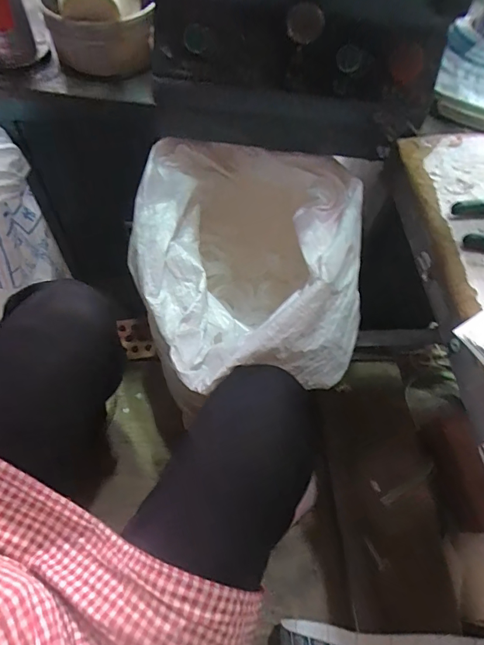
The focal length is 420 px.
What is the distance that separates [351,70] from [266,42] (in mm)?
105

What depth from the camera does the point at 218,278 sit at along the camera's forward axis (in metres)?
0.656

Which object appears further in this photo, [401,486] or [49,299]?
[401,486]

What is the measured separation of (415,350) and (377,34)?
2.658 feet

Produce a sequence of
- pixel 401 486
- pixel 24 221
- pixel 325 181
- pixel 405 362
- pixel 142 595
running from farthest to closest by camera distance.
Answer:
pixel 405 362
pixel 401 486
pixel 24 221
pixel 325 181
pixel 142 595

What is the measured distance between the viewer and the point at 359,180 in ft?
1.946

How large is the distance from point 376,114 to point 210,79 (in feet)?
0.709

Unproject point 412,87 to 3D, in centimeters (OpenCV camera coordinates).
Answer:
(20.4, -28.0, 49.7)

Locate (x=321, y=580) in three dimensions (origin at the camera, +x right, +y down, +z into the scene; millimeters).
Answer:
(152, 496, 801)

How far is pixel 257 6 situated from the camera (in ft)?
1.448

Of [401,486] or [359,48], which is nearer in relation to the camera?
[359,48]

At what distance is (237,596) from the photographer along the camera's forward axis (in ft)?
1.183

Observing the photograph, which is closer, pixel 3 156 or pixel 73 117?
pixel 3 156

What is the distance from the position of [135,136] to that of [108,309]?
343 mm

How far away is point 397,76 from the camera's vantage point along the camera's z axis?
48.9 centimetres

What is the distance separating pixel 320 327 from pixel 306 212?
0.180 m

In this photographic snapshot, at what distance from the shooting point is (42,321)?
45.2 centimetres

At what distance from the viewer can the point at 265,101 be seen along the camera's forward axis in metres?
0.553

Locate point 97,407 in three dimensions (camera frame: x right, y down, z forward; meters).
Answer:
(-0.198, 0.116, 0.570)

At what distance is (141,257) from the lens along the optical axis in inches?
21.54

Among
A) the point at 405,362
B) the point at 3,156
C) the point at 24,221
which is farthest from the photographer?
the point at 405,362

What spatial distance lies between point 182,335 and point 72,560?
0.882 feet

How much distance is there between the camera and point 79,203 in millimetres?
854
